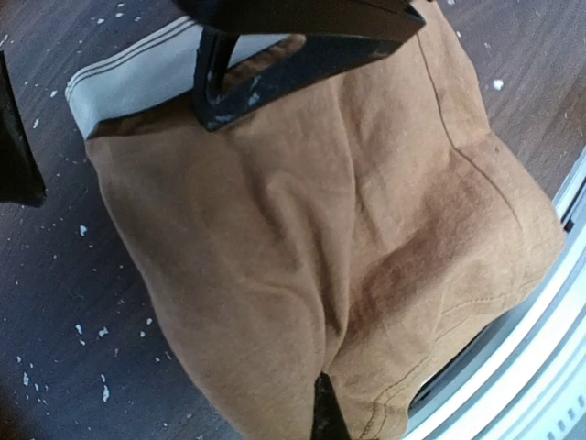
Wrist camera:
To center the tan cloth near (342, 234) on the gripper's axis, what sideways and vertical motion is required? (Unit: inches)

0.5 in to the right and 1.4 in up

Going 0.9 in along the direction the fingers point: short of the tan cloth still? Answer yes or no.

yes

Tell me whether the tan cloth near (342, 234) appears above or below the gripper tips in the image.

above

